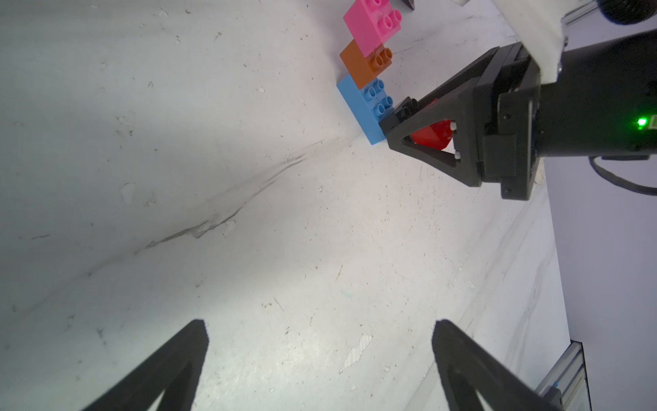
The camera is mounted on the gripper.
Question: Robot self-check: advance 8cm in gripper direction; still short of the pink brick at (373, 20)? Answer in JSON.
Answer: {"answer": true}

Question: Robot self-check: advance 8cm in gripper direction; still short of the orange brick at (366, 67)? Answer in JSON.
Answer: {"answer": true}

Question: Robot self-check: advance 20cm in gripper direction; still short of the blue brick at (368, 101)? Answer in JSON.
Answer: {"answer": false}

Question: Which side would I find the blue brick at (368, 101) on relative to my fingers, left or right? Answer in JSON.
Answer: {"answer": "right"}

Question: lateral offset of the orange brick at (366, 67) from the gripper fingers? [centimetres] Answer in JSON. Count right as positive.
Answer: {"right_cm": 3.5}

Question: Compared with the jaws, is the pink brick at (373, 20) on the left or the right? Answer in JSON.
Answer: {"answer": "right"}

